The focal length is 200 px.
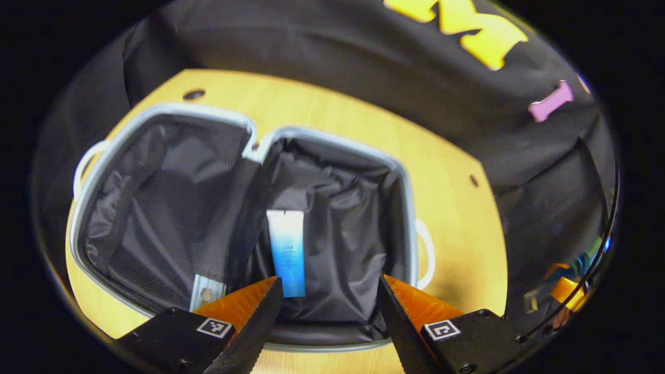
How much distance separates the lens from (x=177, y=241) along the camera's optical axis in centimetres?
14.9

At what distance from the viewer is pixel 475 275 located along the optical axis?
1.111ft

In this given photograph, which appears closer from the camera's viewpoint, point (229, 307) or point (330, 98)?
point (229, 307)

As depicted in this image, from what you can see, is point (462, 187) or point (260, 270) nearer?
point (260, 270)

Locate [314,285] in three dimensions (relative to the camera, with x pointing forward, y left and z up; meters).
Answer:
(0.212, 0.022, -0.137)

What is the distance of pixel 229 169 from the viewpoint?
0.213 meters

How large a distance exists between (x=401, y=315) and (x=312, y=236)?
7.00 inches

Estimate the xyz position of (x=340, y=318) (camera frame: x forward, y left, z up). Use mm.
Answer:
(196, -10, -189)

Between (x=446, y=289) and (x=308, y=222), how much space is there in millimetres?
316

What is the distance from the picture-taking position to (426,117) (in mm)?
494

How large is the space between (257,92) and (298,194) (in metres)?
0.294

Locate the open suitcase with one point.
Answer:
(146, 115)

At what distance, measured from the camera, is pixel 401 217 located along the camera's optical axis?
254mm

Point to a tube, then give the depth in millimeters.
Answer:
(287, 251), 211 millimeters

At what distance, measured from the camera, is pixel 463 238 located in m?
0.378

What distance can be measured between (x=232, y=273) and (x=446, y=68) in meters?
0.587

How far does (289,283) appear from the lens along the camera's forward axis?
194mm

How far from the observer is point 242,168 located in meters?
0.200

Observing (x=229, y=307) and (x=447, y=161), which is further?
(x=447, y=161)
